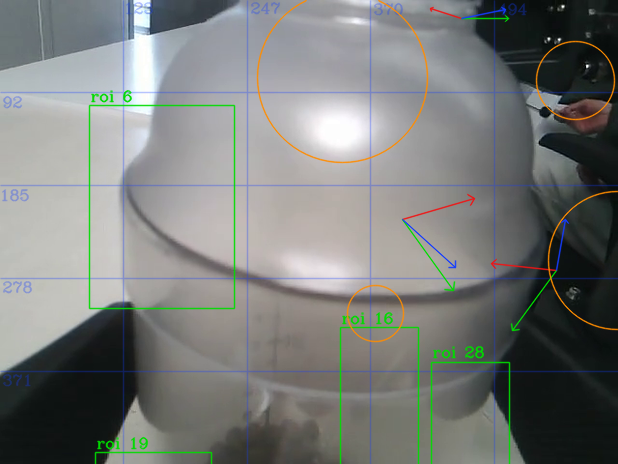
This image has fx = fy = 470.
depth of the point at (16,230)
It's about 36.0 cm away.
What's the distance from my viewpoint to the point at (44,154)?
I'd say 49.9 cm.
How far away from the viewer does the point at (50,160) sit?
Approximately 48.5 cm.
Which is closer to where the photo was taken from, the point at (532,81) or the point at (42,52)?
The point at (532,81) is closest.
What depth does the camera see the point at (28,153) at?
It's 49.5 cm away.
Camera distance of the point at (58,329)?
27.4 cm from the camera.
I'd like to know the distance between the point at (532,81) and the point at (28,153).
Looks like 48.2 cm.
